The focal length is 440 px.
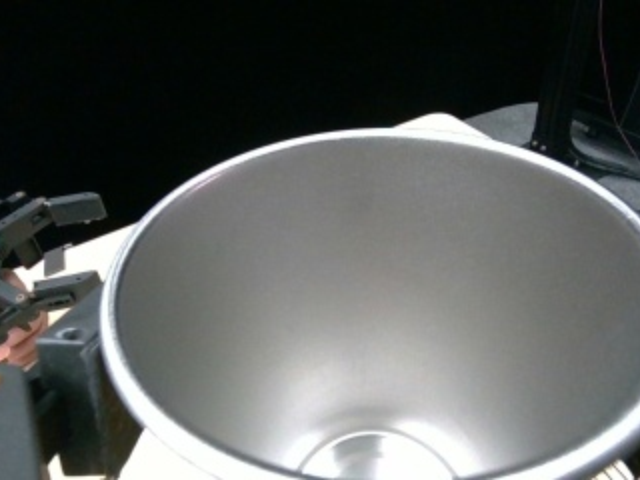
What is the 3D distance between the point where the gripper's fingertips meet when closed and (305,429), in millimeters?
45

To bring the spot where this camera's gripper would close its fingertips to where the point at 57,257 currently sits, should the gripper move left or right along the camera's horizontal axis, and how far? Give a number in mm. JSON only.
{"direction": "left", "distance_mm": 300}

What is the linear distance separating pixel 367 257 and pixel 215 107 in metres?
0.970

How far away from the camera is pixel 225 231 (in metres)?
0.094

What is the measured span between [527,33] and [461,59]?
238 millimetres

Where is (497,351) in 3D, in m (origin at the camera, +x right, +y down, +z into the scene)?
(0.039, 0.024, 0.096)

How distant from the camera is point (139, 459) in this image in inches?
11.47

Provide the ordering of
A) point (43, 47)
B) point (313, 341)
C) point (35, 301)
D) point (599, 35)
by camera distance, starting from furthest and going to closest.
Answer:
point (599, 35)
point (43, 47)
point (35, 301)
point (313, 341)

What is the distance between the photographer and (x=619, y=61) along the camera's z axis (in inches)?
50.47

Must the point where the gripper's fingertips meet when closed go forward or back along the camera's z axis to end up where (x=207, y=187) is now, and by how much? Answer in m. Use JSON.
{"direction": "back", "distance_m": 0.021}

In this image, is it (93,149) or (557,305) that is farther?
(93,149)

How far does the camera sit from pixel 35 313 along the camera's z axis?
0.935 ft

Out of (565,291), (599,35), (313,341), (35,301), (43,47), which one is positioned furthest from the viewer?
(599,35)

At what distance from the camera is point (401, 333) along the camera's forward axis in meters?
0.113

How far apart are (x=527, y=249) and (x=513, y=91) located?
163.6 centimetres

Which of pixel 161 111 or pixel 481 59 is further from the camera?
pixel 481 59

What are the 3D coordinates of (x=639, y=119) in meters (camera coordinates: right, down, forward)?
(0.988, -0.375, 1.346)

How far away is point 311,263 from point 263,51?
99.1 cm

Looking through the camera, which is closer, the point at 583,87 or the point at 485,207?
the point at 485,207

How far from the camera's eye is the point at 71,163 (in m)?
0.905

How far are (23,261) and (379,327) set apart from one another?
0.355 m

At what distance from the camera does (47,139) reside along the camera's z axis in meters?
0.863

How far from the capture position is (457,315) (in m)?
0.103

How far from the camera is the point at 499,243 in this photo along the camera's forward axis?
0.094 meters

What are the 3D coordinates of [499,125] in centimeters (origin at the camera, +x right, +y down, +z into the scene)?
(67.6, -43.4, 164.4)

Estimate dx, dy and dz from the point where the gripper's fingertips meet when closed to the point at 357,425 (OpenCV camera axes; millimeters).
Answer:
(3, 44, 7)

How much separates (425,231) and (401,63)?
1.222m
